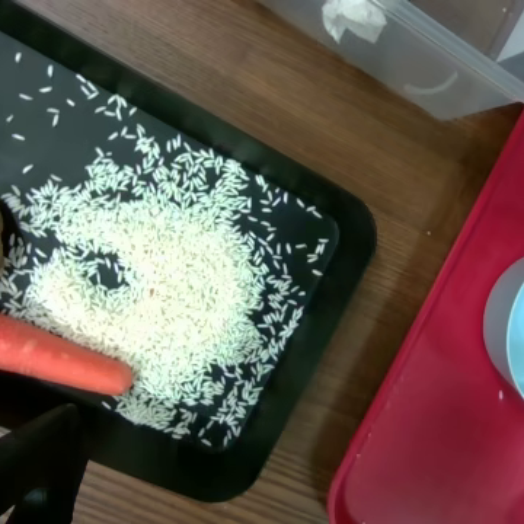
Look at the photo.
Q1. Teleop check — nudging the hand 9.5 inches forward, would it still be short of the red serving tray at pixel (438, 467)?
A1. no

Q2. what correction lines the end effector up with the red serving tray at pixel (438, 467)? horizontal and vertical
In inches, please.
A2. right: 3.3 inches, down: 7.9 inches

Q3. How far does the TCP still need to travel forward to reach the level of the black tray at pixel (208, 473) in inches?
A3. 5.0 inches

